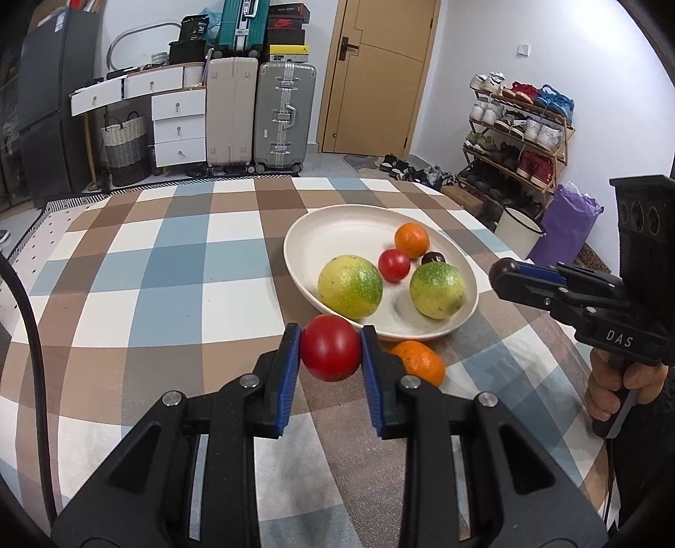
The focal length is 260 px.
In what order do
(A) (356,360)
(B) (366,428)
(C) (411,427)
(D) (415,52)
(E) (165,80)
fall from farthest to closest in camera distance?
(D) (415,52), (E) (165,80), (B) (366,428), (A) (356,360), (C) (411,427)

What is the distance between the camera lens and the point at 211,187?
488mm

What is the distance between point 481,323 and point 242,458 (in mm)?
350

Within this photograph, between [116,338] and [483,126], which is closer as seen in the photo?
[116,338]

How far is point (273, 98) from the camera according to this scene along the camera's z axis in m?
1.660

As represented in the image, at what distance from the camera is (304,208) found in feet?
1.552

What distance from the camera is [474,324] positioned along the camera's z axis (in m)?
0.304

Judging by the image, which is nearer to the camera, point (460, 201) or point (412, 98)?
point (460, 201)

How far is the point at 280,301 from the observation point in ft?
0.955

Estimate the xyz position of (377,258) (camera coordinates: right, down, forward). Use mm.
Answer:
(68, -9, 374)

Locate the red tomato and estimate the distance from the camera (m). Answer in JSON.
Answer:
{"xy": [331, 353], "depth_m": 0.104}

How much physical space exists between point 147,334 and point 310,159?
8.557ft

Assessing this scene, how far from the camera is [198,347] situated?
0.727 feet

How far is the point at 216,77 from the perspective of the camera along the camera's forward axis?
1431 mm

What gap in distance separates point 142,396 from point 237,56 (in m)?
2.229

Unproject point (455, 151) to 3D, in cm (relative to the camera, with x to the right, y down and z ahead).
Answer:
(132.2, -120.8, 233.9)

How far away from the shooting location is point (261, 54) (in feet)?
5.037

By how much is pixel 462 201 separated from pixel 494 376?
6.154 feet
